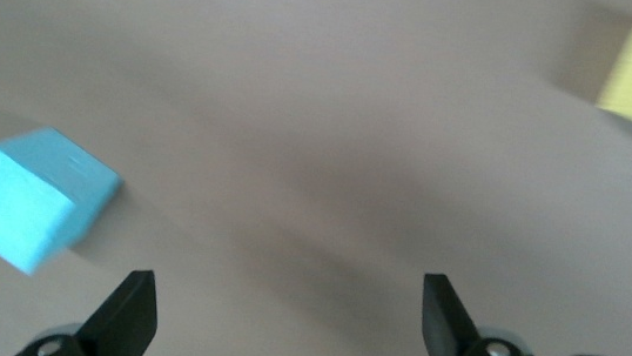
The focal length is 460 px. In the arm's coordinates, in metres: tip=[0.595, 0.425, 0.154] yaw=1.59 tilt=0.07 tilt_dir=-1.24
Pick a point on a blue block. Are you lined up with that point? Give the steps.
Blue block: at (37, 189)
Where the gripper would land: (320, 171)
Gap right in the image ≈ -0.170 m
Gap up in the image ≈ 0.003 m
Image right, in the arm's axes = (cos(yaw), sin(yaw)) = (cos(1.59), sin(1.59)) = (-0.019, 1.000)
Image up, in the arm's axes = (-sin(yaw), cos(yaw)) = (-1.000, -0.019)
Move = gap right · image right + gap up · image up = -0.170 · (-0.019, 1.000) + 0.003 · (-1.000, -0.019) = (0.000, -0.170) m
Goal = tip + move = (0.595, 0.425) + (0.000, -0.170) = (0.595, 0.255) m
Distance to move = √(0.000² + (-0.170)²) = 0.170 m
Lined up (within 0.02 m)? 0.170 ≥ 0.02, so no
